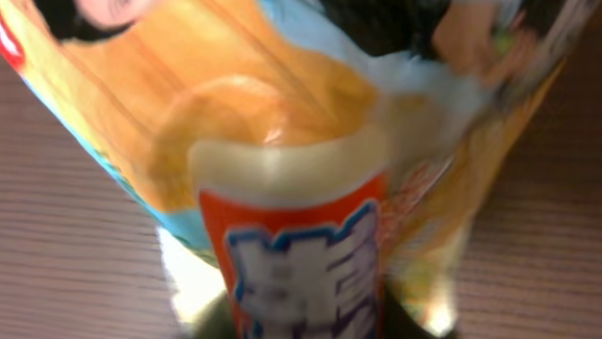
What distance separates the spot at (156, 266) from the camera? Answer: about 0.123 m
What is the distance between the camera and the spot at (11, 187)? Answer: about 0.122 m
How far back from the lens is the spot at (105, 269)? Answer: about 0.127 m
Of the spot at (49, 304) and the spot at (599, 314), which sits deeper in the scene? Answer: the spot at (49, 304)
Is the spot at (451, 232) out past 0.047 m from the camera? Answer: yes
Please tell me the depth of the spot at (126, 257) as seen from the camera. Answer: about 0.124 m
